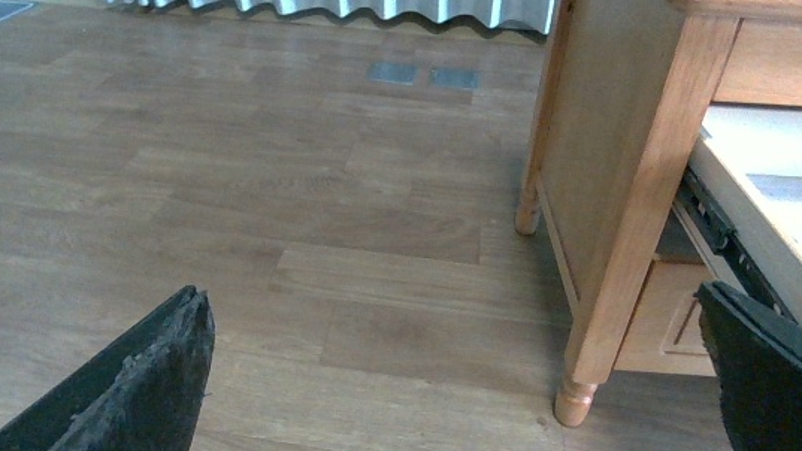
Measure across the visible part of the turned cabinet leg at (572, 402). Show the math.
Physical size ≈ 3.8 cm
Opposite edges: (555, 397), (589, 408)
Apparent size = √((589 - 555)² + (408 - 397)²) = 36 px
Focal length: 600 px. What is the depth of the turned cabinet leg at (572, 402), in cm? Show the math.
Depth = focal length × physical size / apparent size = 600 × 3.8 / 36 = 63.3 cm
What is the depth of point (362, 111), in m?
1.382
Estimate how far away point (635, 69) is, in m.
0.499
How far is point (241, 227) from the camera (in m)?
0.987
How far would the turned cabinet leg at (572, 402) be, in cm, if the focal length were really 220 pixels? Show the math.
Depth = focal length × physical size / apparent size = 220 × 3.8 / 36 = 23.2 cm
